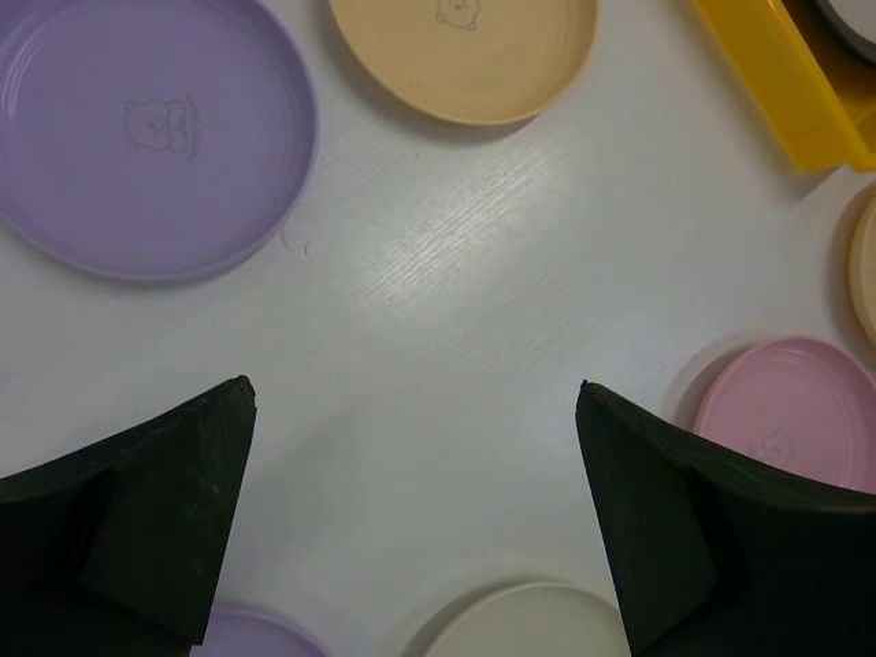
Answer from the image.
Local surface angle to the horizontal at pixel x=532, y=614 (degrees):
2°
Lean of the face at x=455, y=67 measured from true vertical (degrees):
87°
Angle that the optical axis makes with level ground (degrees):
76°
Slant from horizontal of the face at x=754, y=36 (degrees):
82°
